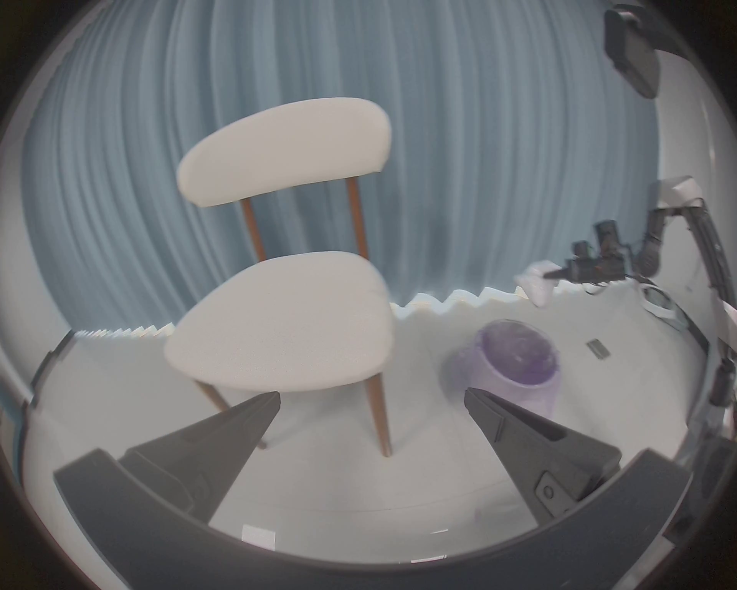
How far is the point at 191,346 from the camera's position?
24.2 cm

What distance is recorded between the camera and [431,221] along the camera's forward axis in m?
0.776

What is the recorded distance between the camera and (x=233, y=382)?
0.675ft

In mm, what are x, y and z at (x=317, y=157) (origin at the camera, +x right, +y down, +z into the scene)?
(-107, -287, 356)

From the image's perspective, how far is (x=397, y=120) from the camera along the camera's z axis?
492mm

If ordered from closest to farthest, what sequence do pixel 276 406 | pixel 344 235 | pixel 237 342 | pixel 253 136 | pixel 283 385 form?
pixel 276 406, pixel 283 385, pixel 237 342, pixel 253 136, pixel 344 235

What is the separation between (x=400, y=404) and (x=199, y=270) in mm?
988

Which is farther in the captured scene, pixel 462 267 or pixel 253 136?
pixel 462 267

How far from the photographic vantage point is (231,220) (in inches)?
25.05

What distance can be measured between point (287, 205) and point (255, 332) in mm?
531

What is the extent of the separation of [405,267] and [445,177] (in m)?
0.380

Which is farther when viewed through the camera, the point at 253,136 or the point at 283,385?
the point at 253,136

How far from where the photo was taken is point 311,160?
1.184 feet

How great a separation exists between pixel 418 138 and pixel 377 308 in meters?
0.643

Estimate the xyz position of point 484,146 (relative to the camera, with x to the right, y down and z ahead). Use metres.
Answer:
(0.455, -0.585, 0.595)

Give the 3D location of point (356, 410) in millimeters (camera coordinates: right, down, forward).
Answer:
(-38, 363, 579)

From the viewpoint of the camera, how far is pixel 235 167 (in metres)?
0.336

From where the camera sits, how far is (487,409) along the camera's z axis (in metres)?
0.067

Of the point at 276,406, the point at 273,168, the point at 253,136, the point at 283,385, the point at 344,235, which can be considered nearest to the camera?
the point at 276,406

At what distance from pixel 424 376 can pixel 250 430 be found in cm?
68.3

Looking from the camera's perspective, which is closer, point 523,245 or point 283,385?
point 283,385

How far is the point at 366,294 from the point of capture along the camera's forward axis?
0.316m

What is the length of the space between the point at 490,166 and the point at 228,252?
1101 mm
